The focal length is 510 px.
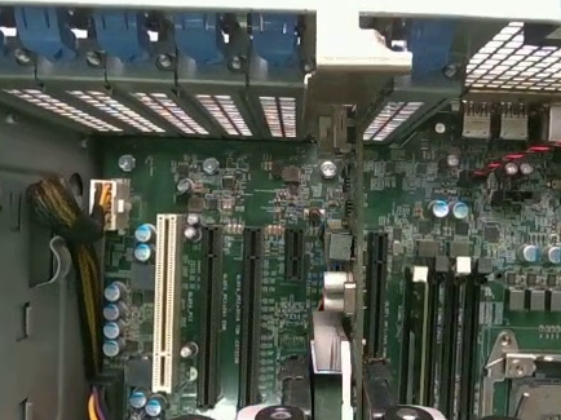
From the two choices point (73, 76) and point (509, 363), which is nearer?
point (73, 76)

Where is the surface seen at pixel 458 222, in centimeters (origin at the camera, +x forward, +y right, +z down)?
(25.0, 8.9, 0.6)

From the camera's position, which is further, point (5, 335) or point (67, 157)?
point (67, 157)

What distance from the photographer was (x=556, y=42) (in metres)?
0.123

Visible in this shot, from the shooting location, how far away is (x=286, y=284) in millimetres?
254

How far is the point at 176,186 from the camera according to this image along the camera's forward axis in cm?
25.0

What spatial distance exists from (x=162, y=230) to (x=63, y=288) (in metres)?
0.050

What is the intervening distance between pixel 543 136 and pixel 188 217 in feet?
0.559

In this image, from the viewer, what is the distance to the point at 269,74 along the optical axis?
14.6cm

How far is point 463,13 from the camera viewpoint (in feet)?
0.341

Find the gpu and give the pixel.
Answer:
(331,412)

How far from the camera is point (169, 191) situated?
25.7 cm

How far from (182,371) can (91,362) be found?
0.147 ft

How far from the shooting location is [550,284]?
248 millimetres

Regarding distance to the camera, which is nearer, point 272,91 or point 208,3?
point 208,3

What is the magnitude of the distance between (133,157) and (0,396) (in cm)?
12.2

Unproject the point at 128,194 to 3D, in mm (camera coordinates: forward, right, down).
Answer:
(253, -74, -7)

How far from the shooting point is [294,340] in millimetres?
253
